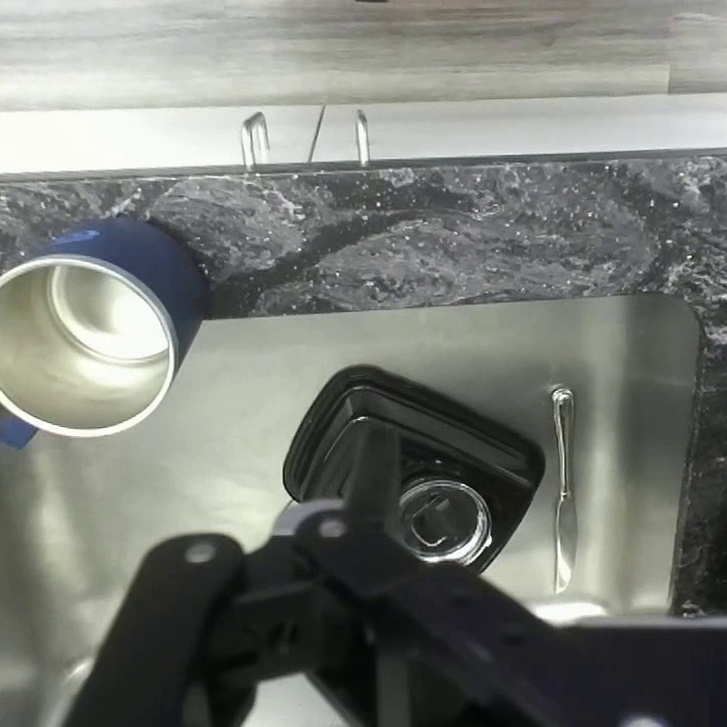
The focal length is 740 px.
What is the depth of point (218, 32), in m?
1.095
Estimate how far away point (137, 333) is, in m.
0.423
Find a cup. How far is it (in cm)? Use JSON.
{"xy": [87, 319], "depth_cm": 42.0}
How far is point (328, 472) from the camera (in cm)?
61.7
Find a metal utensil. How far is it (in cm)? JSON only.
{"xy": [562, 397], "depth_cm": 65.5}
